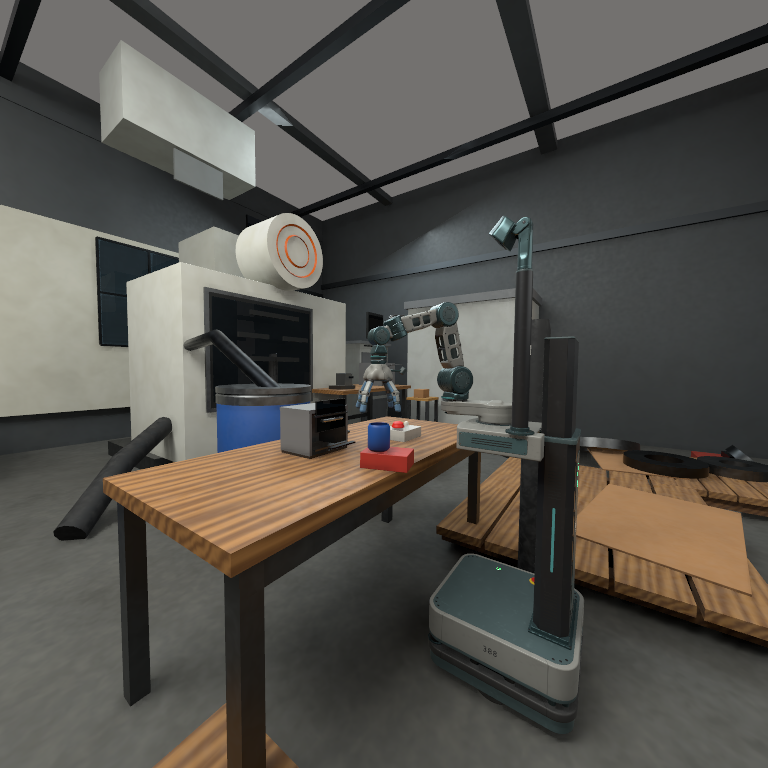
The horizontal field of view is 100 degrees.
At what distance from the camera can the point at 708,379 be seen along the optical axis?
14.792 feet

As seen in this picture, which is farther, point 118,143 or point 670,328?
point 670,328

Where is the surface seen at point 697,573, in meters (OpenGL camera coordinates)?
(1.488, -0.900, -1.532)

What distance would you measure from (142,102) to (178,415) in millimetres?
3560

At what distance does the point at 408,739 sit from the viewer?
100.4 cm

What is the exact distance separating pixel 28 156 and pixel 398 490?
21.269ft

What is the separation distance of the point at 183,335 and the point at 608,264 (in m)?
6.00

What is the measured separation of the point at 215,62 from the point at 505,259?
503.7 centimetres

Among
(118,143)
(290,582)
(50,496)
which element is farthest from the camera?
(118,143)

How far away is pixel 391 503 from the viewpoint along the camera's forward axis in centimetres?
118.0

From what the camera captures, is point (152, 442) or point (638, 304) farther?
point (638, 304)

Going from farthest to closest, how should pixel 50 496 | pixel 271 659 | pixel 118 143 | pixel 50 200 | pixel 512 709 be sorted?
pixel 50 200
pixel 118 143
pixel 50 496
pixel 271 659
pixel 512 709

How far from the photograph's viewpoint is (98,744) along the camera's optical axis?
38.72 inches

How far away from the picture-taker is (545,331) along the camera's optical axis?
1576mm

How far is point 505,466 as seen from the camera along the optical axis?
3.22 m

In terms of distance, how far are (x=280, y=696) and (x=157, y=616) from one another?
76.8 centimetres

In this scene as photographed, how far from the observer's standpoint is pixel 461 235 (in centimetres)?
641.8

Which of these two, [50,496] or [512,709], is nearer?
[512,709]

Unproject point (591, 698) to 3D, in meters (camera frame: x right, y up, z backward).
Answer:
(0.729, -1.105, -1.134)

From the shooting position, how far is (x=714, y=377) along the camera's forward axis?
4.47 m

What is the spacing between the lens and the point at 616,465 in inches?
127.66

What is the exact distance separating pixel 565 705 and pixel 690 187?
20.933 ft

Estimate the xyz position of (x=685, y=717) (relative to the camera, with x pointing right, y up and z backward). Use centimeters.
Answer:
(100.4, -111.1, -107.5)
